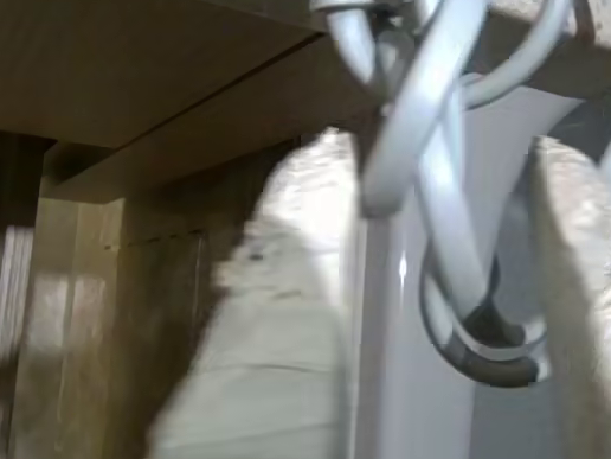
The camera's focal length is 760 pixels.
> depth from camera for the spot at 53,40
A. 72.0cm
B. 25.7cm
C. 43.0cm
B
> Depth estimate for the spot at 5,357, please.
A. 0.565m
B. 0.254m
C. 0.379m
A
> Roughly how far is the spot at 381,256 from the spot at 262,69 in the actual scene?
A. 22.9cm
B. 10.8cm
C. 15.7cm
C
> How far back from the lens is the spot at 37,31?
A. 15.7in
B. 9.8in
B
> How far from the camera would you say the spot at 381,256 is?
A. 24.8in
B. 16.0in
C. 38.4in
B
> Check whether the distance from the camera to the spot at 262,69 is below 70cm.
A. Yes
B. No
A
